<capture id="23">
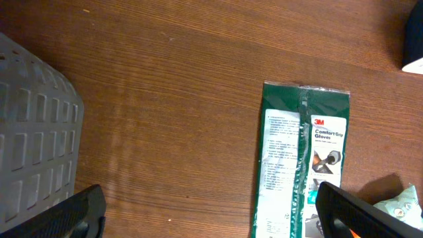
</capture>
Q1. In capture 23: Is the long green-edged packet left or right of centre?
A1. Right

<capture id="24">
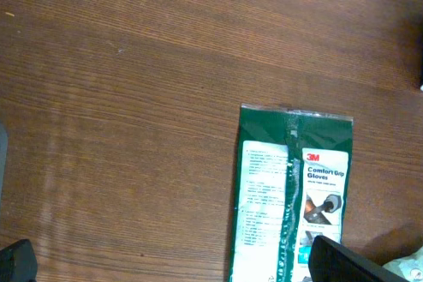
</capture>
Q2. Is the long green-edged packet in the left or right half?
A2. Right

